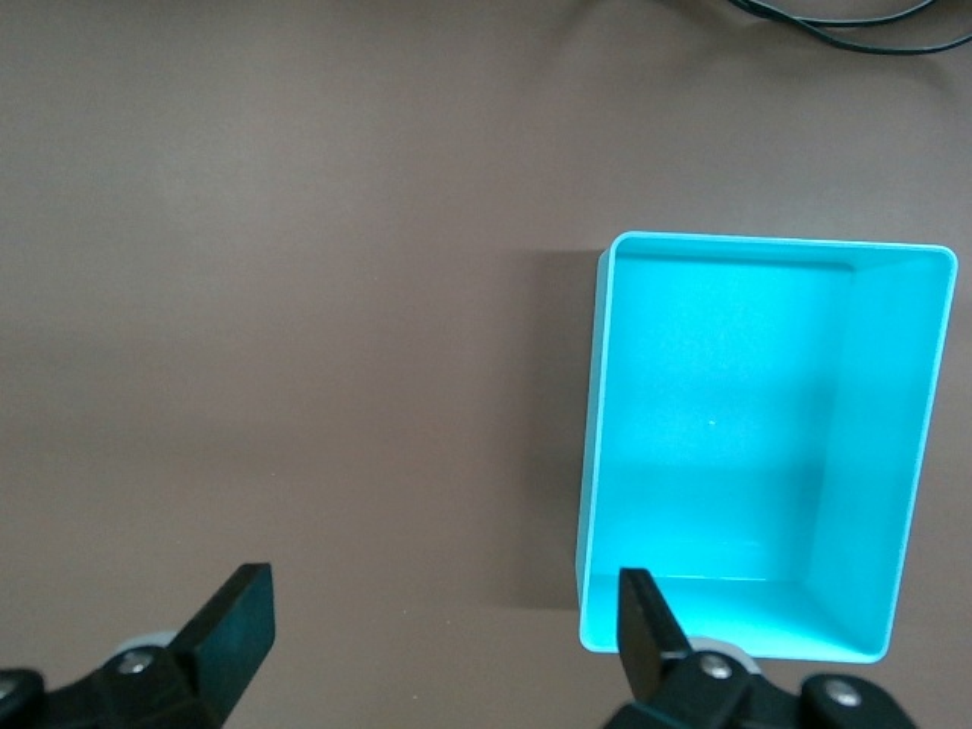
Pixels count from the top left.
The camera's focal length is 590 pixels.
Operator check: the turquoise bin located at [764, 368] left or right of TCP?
Right
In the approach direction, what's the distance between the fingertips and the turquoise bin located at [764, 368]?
About 35.2 cm
